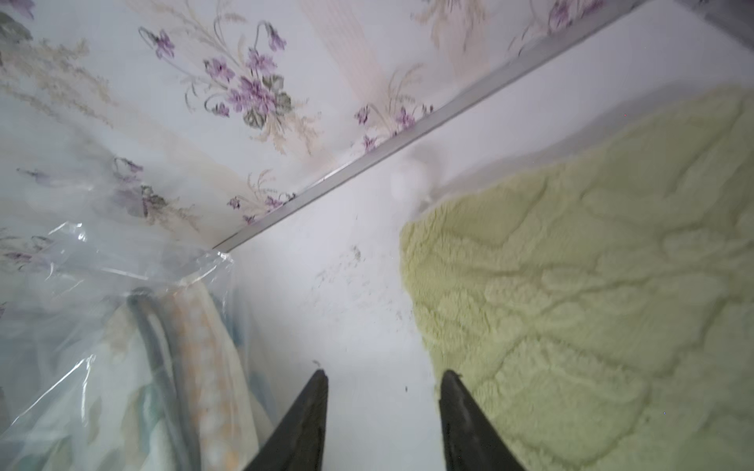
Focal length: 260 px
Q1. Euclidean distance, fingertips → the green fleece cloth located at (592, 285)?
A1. 150 millimeters

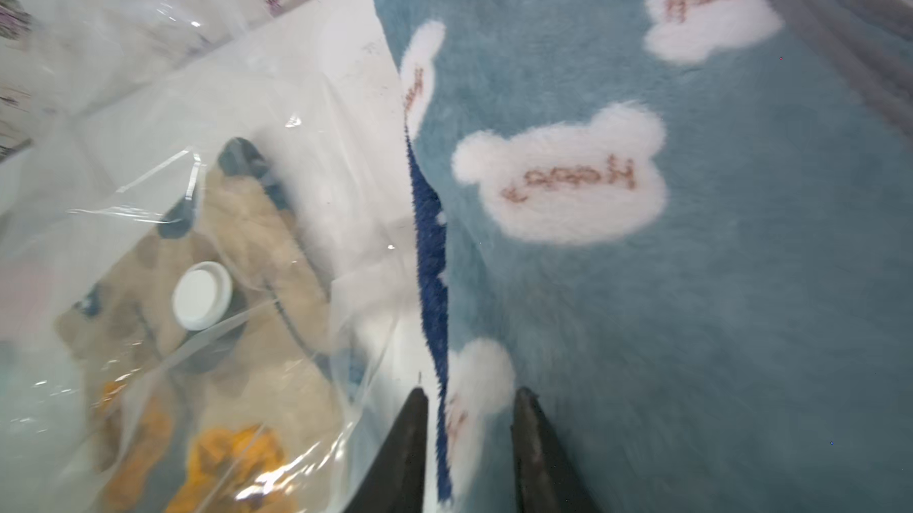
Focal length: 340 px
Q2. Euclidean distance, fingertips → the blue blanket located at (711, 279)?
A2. 75 millimeters

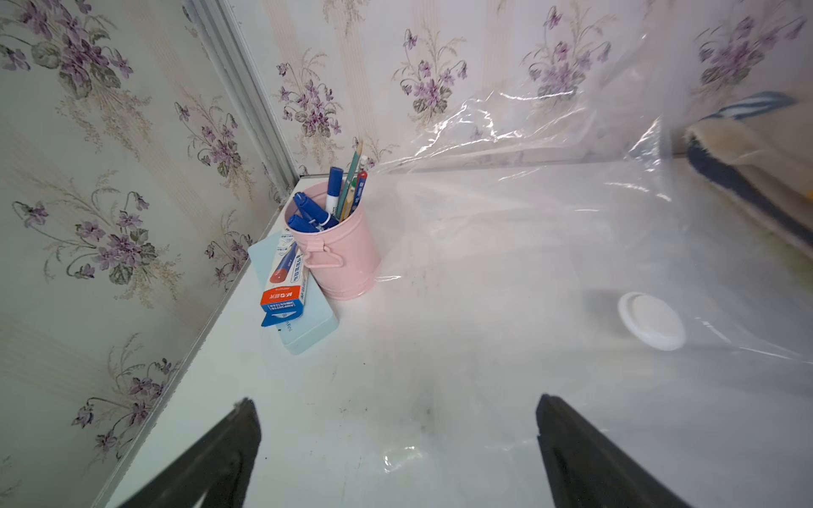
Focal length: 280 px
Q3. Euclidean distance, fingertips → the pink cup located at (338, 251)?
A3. 235 millimeters

